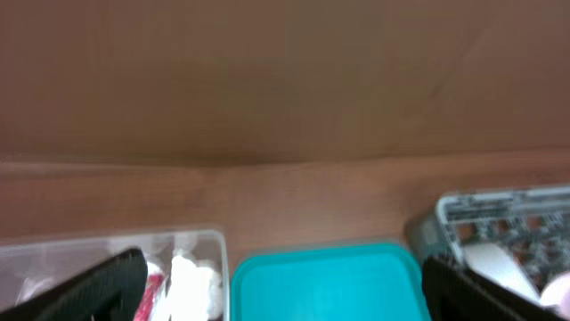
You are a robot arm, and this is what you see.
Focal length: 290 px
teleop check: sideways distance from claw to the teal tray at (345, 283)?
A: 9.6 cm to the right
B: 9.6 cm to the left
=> A: 9.6 cm to the right
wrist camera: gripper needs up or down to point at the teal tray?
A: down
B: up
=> A: down
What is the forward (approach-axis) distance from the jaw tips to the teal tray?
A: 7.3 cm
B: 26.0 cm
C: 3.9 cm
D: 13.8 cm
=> B: 26.0 cm
